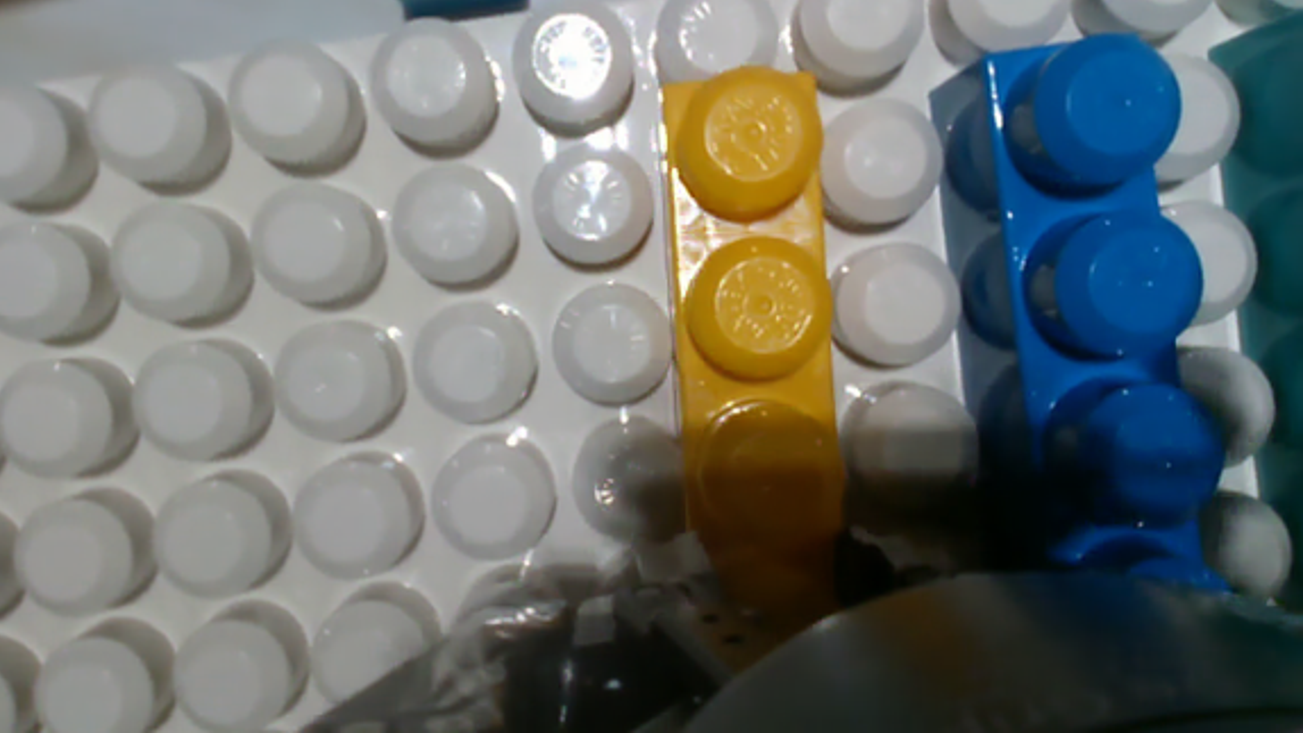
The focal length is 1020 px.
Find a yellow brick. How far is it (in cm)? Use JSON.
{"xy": [741, 119], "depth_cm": 17.8}
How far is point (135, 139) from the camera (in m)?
0.227
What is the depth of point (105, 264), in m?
0.238
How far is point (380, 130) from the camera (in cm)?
23.9
